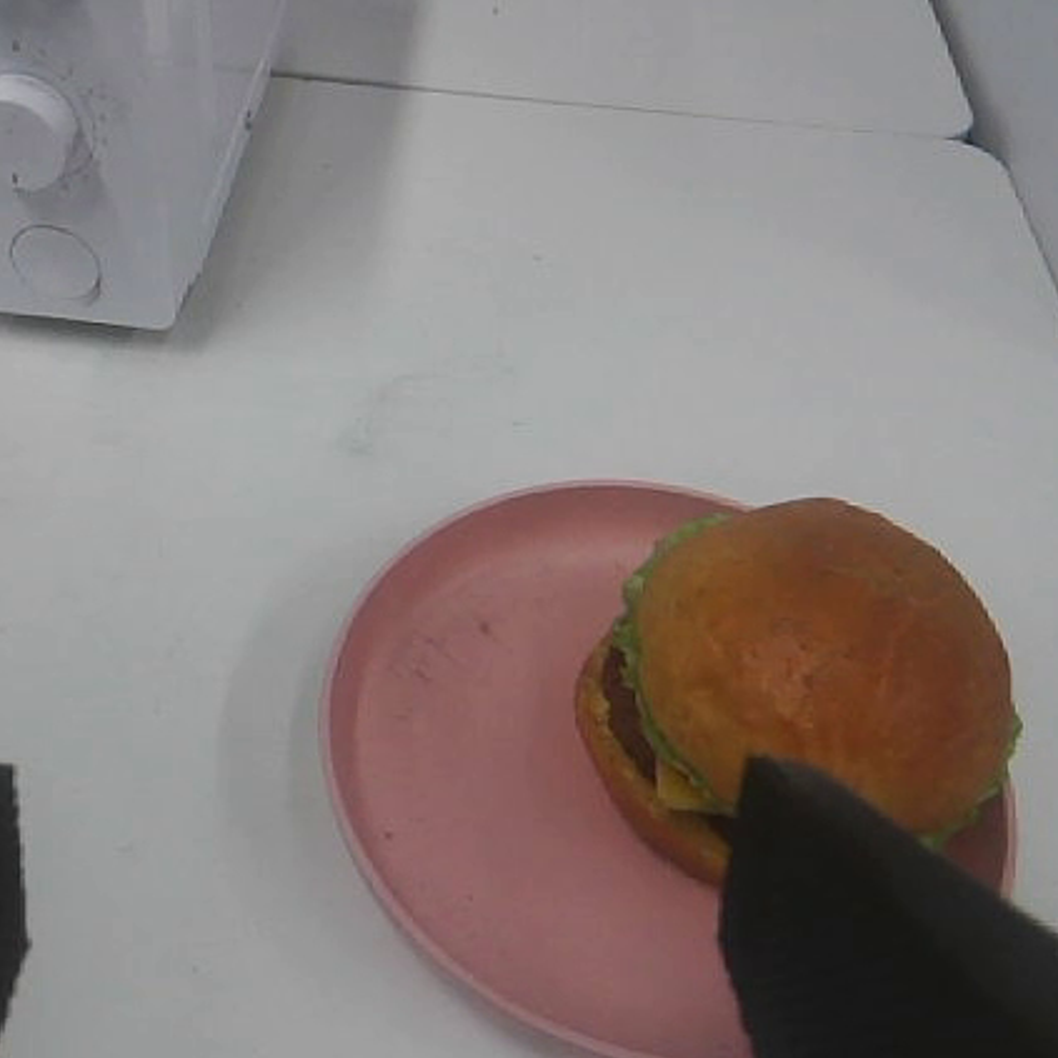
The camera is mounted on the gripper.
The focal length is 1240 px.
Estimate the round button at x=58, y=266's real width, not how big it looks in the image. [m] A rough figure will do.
Around 0.04 meters.
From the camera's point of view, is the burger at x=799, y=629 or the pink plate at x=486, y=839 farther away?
The pink plate.
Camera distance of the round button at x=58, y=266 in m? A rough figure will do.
Around 0.51 meters.
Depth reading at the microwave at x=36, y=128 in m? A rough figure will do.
Around 0.44 meters.
